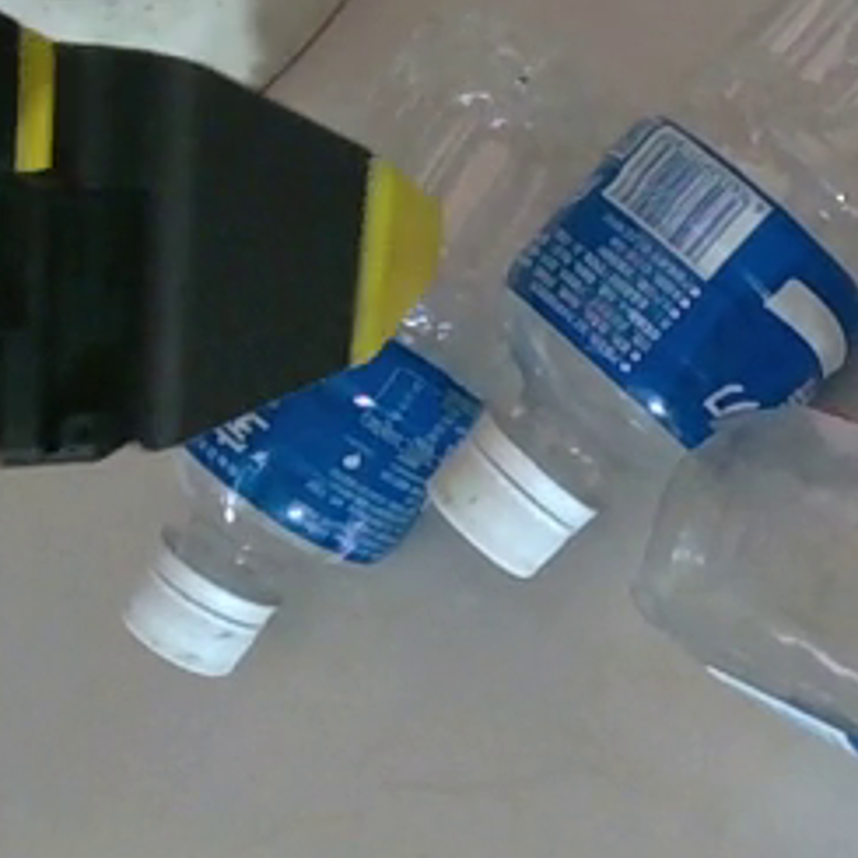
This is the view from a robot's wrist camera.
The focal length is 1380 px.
Q: Width across the white cap at [495, 495], please. (in millimetres) Roughly is fine. Tell me briefly.
A: Around 28 millimeters across.
Q: For the log: distance between the white cap at [495, 495] and the labelled bottle at [306, 481] (millimetres)? Roughly is fine. Tell me briefly.
A: approx 48 millimeters
